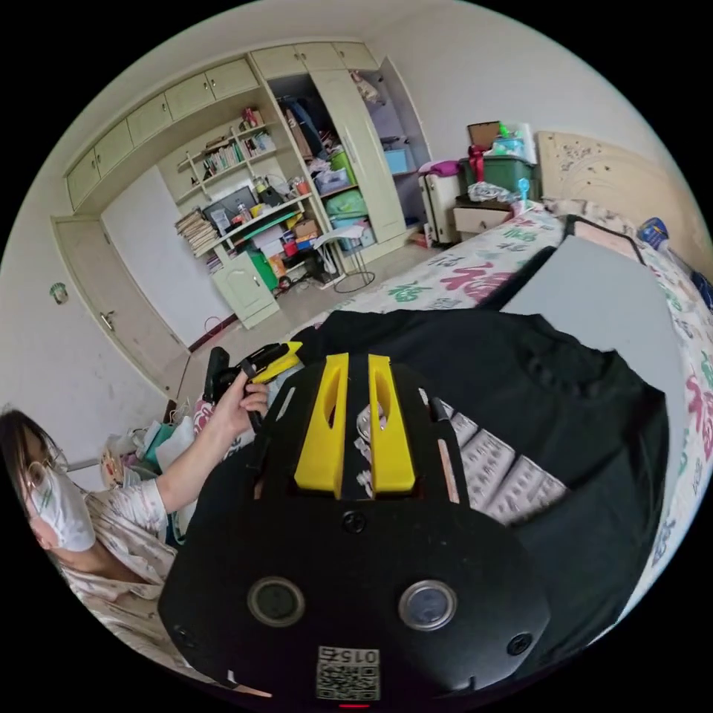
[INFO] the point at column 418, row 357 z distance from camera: 0.42 metres
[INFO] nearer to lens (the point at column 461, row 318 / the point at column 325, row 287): the point at column 461, row 318
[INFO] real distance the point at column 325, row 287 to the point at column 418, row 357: 2.71 metres
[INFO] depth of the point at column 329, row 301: 2.52 metres
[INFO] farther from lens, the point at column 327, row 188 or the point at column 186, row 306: the point at column 186, row 306
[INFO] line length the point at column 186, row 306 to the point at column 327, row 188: 2.82 metres
